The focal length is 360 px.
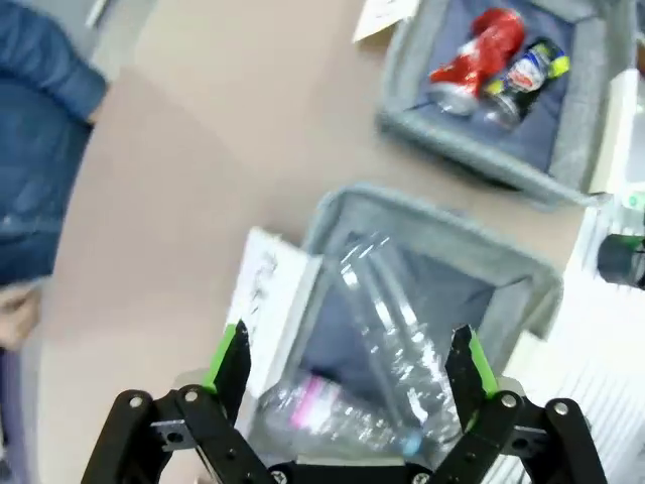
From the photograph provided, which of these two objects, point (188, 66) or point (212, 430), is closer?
point (212, 430)

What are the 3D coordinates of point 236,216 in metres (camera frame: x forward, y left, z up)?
(0.385, 0.102, 0.048)

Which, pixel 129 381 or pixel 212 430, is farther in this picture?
pixel 129 381

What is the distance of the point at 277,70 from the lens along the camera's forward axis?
0.374 m

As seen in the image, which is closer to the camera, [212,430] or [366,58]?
[212,430]

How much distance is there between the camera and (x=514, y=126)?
34.1 cm

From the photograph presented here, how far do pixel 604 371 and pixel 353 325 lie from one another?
447mm

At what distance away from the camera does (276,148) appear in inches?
14.91

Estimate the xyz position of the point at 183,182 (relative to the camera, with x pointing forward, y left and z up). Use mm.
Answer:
(387, 167, 90)

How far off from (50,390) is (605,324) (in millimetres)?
889

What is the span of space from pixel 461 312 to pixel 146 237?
1.194 feet

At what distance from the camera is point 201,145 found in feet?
1.257

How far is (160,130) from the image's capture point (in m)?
0.385

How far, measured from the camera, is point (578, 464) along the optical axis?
0.214ft

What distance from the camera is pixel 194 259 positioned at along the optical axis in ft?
1.283

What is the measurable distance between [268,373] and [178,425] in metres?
0.246

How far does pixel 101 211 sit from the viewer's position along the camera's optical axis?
0.396 metres

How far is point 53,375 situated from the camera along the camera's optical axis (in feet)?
1.381

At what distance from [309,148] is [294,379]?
24.5cm

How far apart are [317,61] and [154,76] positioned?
20.9cm

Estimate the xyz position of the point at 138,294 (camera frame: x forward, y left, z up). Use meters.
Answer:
(0.399, 0.232, -0.041)
